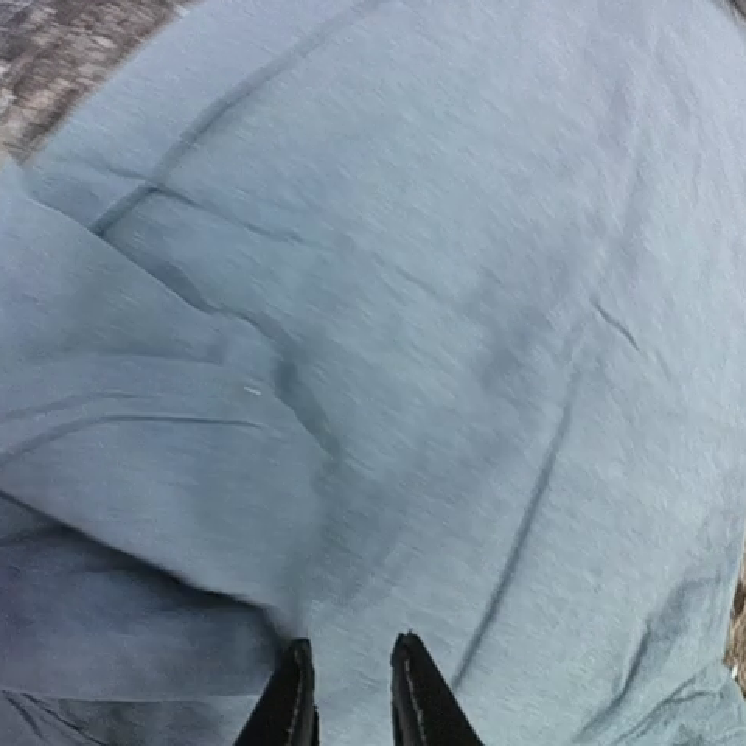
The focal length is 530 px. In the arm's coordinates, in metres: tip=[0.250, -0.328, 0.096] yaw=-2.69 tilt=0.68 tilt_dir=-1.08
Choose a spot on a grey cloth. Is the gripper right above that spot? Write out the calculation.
Grey cloth: pixel (358, 334)
Going straight down, the gripper lands at: (361, 596)
Error right in the picture ≈ 0.000 m
Error up in the picture ≈ 0.092 m
Picture right, in the arm's axes = (cos(yaw), sin(yaw)) = (cos(-2.69), sin(-2.69)) = (-0.900, -0.436)
Picture up, in the arm's axes = (-sin(yaw), cos(yaw)) = (0.436, -0.900)
Move = error right × picture right + error up × picture up = 0.000 × (-0.900, -0.436) + 0.092 × (0.436, -0.900) = (0.040, -0.083) m
Goal = tip + move = (0.250, -0.328) + (0.040, -0.083) = (0.290, -0.411) m
Distance to move = √(0.040² + (-0.083)²) = 0.092 m
Lined up (within 0.02 m)? 0.092 ≥ 0.02, so no
